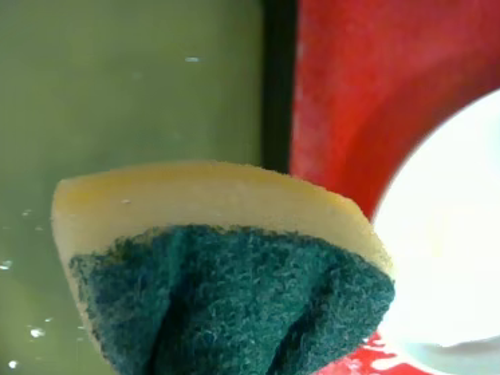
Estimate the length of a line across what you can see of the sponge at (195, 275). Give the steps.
True span: about 4.8 cm
Endpoints: (105, 358), (301, 181)
Span in pixels = sqrt((301 - 105)^2 + (358 - 181)^2) = 264 px
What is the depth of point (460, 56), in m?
0.226
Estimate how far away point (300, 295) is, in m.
0.078
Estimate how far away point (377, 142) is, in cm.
23.9
